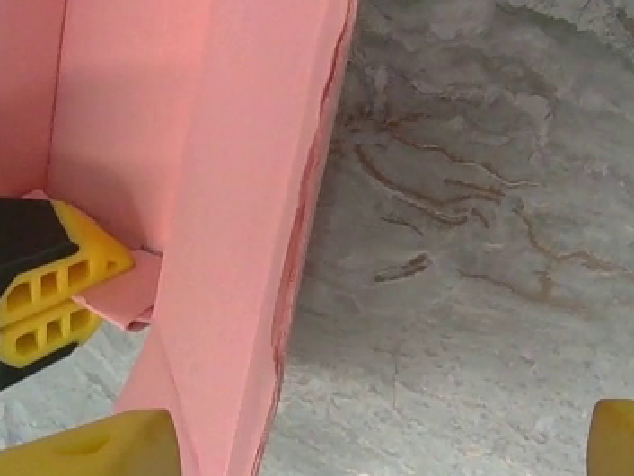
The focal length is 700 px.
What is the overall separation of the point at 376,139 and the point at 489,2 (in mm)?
64

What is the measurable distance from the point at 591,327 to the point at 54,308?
0.198 m

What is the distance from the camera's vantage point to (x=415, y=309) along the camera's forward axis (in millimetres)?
251

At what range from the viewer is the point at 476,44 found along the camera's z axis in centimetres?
23.6

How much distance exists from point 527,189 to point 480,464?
0.306 ft

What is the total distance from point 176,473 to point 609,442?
5.7 cm

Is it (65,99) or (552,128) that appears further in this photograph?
(65,99)

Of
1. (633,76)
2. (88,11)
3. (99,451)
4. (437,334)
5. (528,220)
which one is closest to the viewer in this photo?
(99,451)

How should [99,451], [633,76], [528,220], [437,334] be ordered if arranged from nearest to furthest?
1. [99,451]
2. [633,76]
3. [528,220]
4. [437,334]

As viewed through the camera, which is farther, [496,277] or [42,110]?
[42,110]

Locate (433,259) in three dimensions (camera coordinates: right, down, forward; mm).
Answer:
(41, 7, 247)

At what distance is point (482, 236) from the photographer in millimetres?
237

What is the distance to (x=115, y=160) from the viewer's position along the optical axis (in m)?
0.301

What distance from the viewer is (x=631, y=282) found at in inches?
8.21

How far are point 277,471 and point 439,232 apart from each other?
118 millimetres

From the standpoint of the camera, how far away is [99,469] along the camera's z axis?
7.8cm

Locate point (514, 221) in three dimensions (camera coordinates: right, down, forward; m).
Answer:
(0.066, -0.005, 0.230)

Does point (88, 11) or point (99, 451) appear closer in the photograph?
point (99, 451)

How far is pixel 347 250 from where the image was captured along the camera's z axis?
0.268 metres

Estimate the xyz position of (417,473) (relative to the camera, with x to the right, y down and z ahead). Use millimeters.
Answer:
(36, 82, 252)

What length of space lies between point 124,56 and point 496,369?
0.188 metres

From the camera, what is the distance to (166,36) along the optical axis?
0.275 m

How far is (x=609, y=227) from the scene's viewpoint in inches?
8.34
